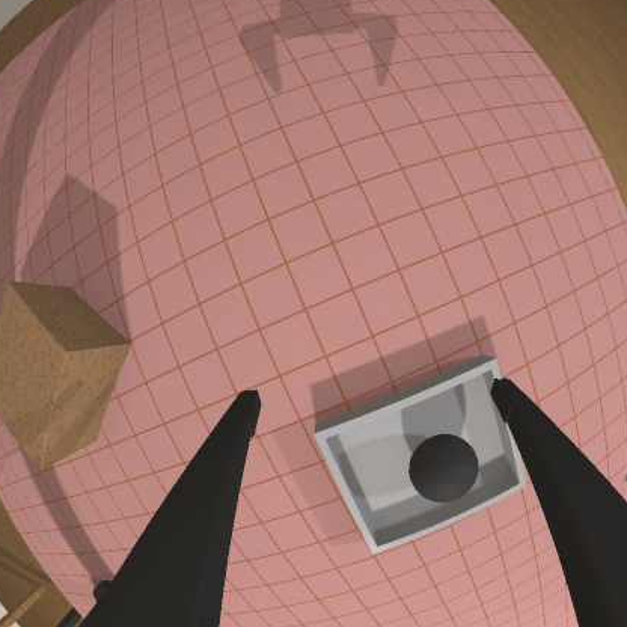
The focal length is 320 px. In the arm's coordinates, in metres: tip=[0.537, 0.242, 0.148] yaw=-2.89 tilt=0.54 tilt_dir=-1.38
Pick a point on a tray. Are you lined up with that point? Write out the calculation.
Tray: pixel (395, 440)
Going straight down, the gripper lands at: (354, 349)
Offset right in the picture: about 0.032 m
Offset up in the picture: about -0.080 m
Picture right, in the arm's axes = (cos(yaw), sin(yaw)) = (cos(-2.89), sin(-2.89)) = (-0.969, -0.249)
Picture up, in the arm's axes = (-sin(yaw), cos(yaw)) = (0.249, -0.969)
Move = offset right * picture right + offset up * picture up = 0.032 * (-0.969, -0.249) + (-0.080) * (0.249, -0.969) = (-0.051, 0.070) m
Target = tip + move = (0.537, 0.242) + (-0.051, 0.070) = (0.486, 0.312) m
Length of the move = sqrt((-0.051)^2 + 0.070^2) = 0.087 m
Lined up (within 0.02 m)? 0.087 >= 0.02, so no
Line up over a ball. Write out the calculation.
Ball: pixel (443, 467)
Going straight down, the gripper lands at: (354, 349)
Offset right in the picture: about 0.059 m
Offset up in the picture: about -0.084 m
Picture right, in the arm's axes = (cos(yaw), sin(yaw)) = (cos(-2.89), sin(-2.89)) = (-0.969, -0.249)
Picture up, in the arm's axes = (-sin(yaw), cos(yaw)) = (0.249, -0.969)
Move = offset right * picture right + offset up * picture up = 0.059 * (-0.969, -0.249) + (-0.084) * (0.249, -0.969) = (-0.078, 0.067) m
Target = tip + move = (0.537, 0.242) + (-0.078, 0.067) = (0.459, 0.309) m
Length of the move = sqrt((-0.078)^2 + 0.067^2) = 0.103 m
Lined up before the move (within 0.02 m)? 0.103 >= 0.02, so no
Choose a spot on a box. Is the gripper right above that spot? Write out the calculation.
Box: pixel (51, 370)
Going straight down, the gripper lands at: (354, 349)
Offset right in the picture: about -0.226 m
Offset up in the picture: about -0.003 m
Picture right, in the arm's axes = (cos(yaw), sin(yaw)) = (cos(-2.89), sin(-2.89)) = (-0.969, -0.249)
Picture up, in the arm's axes = (-sin(yaw), cos(yaw)) = (0.249, -0.969)
Move = offset right * picture right + offset up * picture up = -0.226 * (-0.969, -0.249) + (-0.003) * (0.249, -0.969) = (0.218, 0.059) m
Target = tip + move = (0.537, 0.242) + (0.218, 0.059) = (0.755, 0.301) m
Length of the move = sqrt(0.218^2 + 0.059^2) = 0.226 m
Lined up (within 0.02 m)? 0.226 >= 0.02, so no
